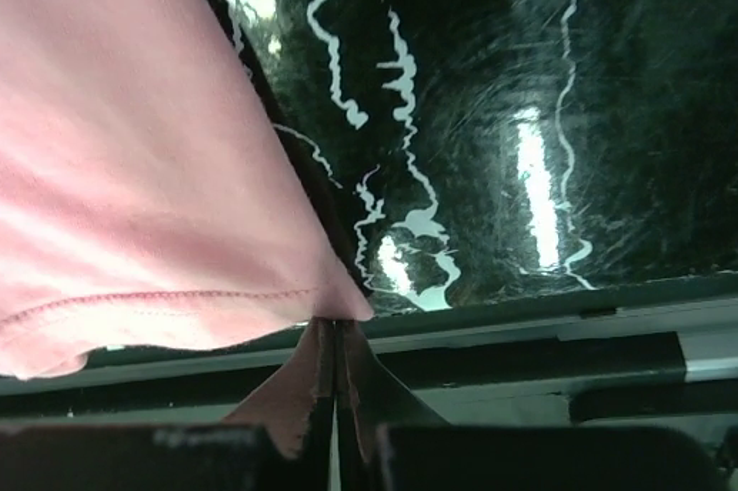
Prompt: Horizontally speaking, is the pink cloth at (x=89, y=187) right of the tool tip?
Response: No.

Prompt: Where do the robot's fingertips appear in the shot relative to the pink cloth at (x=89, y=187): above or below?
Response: Below.

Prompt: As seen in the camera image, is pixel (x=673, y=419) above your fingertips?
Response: No.

